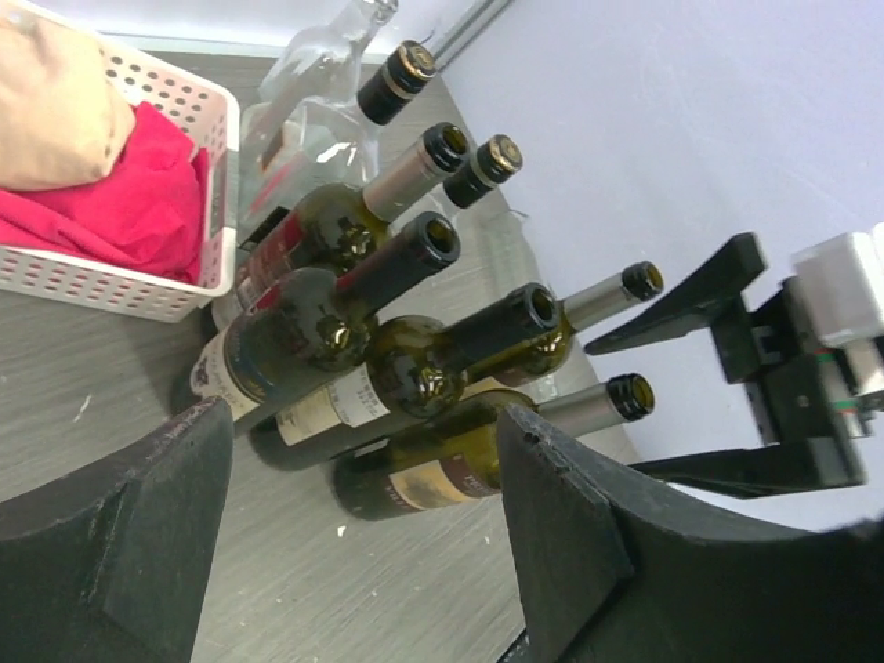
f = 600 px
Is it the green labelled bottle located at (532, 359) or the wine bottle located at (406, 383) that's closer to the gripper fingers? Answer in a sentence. That's the wine bottle.
